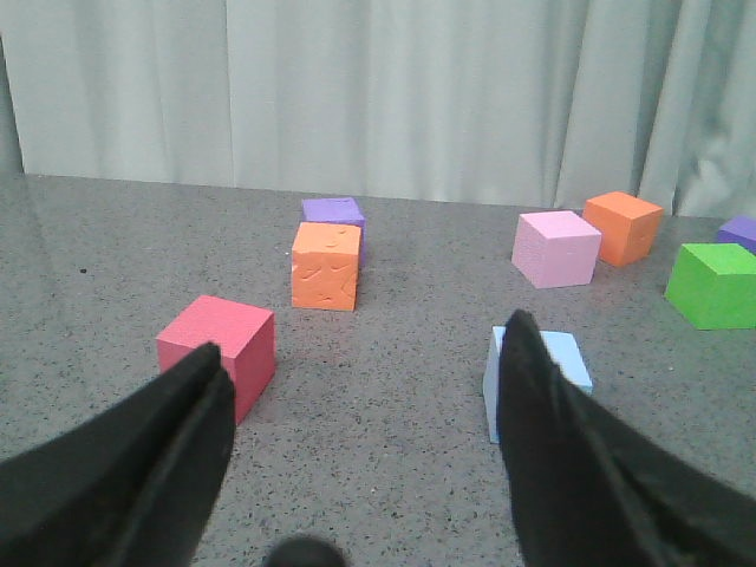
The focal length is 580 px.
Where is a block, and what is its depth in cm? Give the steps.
Location: (242, 330)
Endpoints: (178, 316), (271, 378)
Apparent size = sqrt((271 - 178)^2 + (378 - 316)^2) = 112 px
True size: about 8.6 cm
Distance from the camera = focal length * true size / apparent size = 580 * 8.6 / 112 = 44.5 cm
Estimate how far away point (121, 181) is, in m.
0.808
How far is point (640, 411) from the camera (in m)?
0.447
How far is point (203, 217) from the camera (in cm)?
71.7
